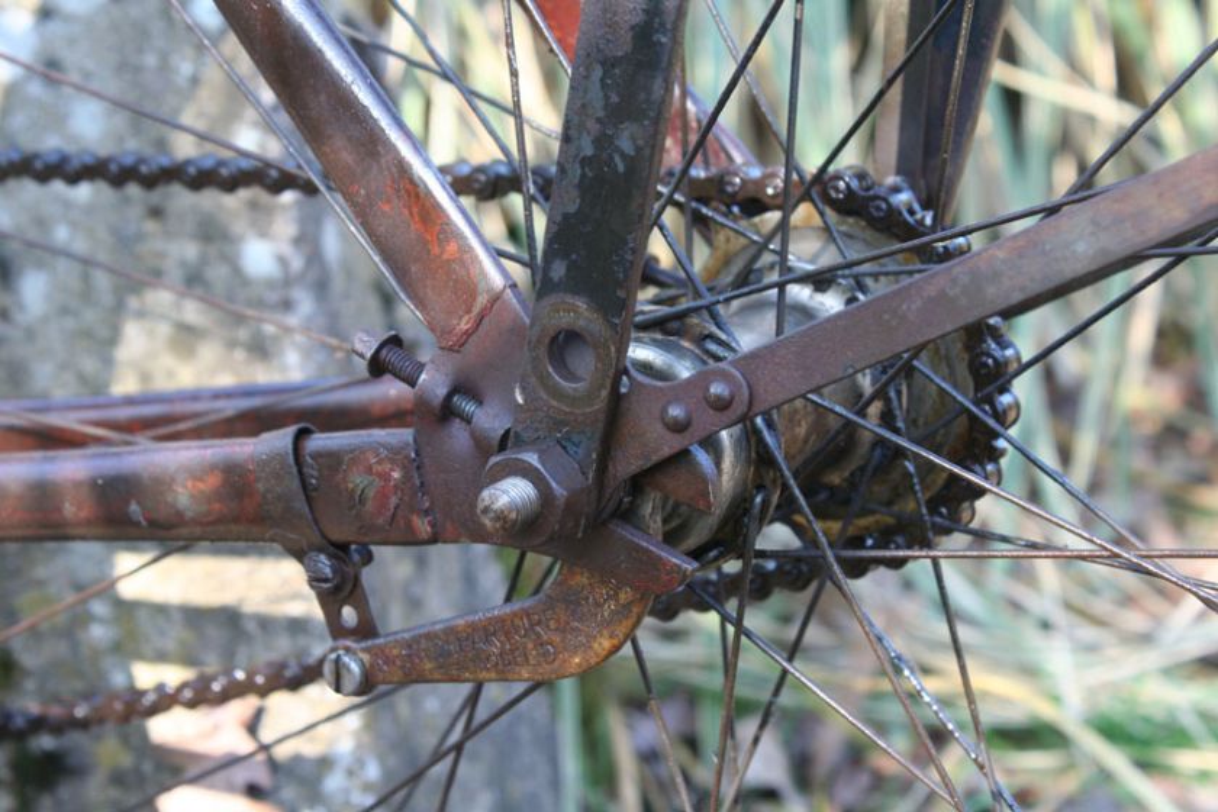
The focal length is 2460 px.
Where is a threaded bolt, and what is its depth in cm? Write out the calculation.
Location: (406, 369)
Endpoints: (355, 337), (476, 412)
Size in the image = sqrt((476 - 355)^2 + (412 - 337)^2) = 142 px
Real size: about 2.6 cm
Depth = focal length * real size / size in the image = 2460 * 2.6 / 142 = 45.0 cm
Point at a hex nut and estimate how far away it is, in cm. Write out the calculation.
Location: (548, 490)
Endpoints: (519, 447), (569, 535)
Size in the image = sqrt((569 - 519)^2 + (535 - 447)^2) = 101 px
Real size: about 1.7 cm
Depth = focal length * real size / size in the image = 2460 * 1.7 / 101 = 41.4 cm
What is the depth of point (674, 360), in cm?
43.2
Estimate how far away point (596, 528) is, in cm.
42.5
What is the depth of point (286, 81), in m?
0.451
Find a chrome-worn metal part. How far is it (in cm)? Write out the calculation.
Location: (512, 635)
Endpoints: (335, 653), (645, 609)
Size in the image = sqrt((645 - 335)^2 + (653 - 609)^2) = 313 px
Real size: about 5.6 cm
Depth = focal length * real size / size in the image = 2460 * 5.6 / 313 = 44.0 cm
